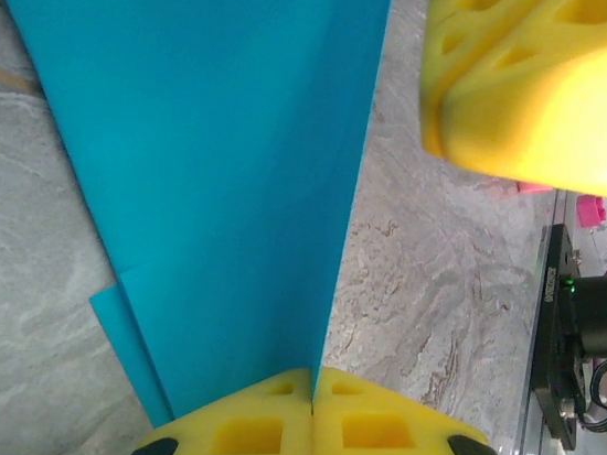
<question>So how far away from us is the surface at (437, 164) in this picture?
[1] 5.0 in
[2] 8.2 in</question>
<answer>[2]</answer>
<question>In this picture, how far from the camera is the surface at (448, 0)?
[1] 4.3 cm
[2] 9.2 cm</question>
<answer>[2]</answer>
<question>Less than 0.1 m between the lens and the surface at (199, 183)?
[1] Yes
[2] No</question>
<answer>[1]</answer>
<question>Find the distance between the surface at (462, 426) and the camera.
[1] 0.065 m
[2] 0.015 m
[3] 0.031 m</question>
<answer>[1]</answer>
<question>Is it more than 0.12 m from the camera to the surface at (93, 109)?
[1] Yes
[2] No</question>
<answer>[2]</answer>
